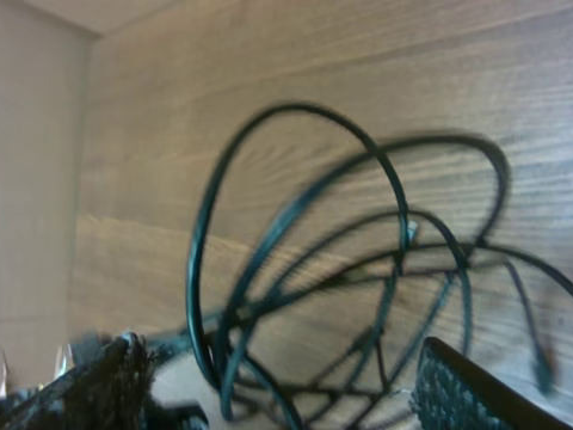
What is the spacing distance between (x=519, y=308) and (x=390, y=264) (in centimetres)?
11.2

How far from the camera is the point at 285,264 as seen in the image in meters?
0.457

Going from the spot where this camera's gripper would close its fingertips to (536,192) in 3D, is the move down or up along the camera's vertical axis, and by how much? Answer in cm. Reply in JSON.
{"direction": "up", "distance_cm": 5.2}

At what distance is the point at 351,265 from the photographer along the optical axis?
40.0 cm

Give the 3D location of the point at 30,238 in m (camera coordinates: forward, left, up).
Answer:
(0.792, 0.526, -0.048)

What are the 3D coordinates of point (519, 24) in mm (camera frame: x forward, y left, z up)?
(310, -189, 155)

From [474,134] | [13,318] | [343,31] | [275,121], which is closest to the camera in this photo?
[474,134]

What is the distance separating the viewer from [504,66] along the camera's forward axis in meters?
0.316

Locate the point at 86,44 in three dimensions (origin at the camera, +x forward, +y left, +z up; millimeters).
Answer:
(837, 436, 371)

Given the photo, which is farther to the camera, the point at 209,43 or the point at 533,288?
the point at 209,43

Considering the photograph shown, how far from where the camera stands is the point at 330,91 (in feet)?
1.401

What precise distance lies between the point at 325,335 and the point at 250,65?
13.88 inches

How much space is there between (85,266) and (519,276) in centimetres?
78.3

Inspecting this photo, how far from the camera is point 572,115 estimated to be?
285 mm

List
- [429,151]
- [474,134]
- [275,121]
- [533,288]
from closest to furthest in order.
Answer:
[533,288] → [474,134] → [429,151] → [275,121]

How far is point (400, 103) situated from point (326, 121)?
0.086 metres

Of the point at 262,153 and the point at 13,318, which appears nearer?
the point at 262,153

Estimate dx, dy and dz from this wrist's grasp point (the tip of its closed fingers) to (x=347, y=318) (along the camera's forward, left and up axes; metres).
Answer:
(0.305, -0.063, -0.072)

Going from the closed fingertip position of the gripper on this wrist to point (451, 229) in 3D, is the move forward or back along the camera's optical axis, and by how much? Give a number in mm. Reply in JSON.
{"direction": "forward", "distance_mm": 243}

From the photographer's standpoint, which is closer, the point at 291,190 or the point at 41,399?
the point at 41,399

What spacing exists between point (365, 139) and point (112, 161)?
1.783 feet

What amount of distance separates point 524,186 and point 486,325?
0.381 feet

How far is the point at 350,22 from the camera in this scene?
0.414 metres

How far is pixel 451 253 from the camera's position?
33.7 cm

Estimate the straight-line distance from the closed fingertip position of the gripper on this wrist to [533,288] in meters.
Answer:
0.278

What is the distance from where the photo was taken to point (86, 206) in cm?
81.1

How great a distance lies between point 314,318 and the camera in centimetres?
42.7
